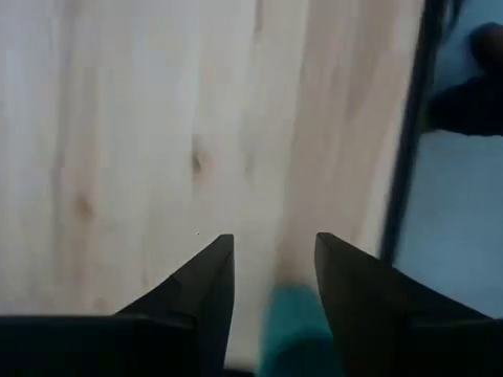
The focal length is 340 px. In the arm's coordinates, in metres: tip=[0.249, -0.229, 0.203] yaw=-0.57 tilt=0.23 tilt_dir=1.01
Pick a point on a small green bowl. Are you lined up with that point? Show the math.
Small green bowl: at (290, 313)
Spot straight below the gripper: (247, 186)
Error right in the picture ≈ 0.034 m
Error up in the picture ≈ -0.104 m
Picture right, in the arm's axes = (cos(yaw), sin(yaw)) = (cos(-0.57), sin(-0.57)) = (0.842, -0.540)
Picture up, in the arm's axes = (-sin(yaw), cos(yaw)) = (0.540, 0.842)
Move = error right * picture right + error up * picture up = 0.034 * (0.842, -0.540) + (-0.104) * (0.540, 0.842) = (-0.028, -0.106) m
Goal = tip + move = (0.249, -0.229) + (-0.028, -0.106) = (0.221, -0.335) m
Length of the move = sqrt((-0.028)^2 + (-0.106)^2) = 0.110 m
Lined up (within 0.02 m)? 0.110 >= 0.02, so no
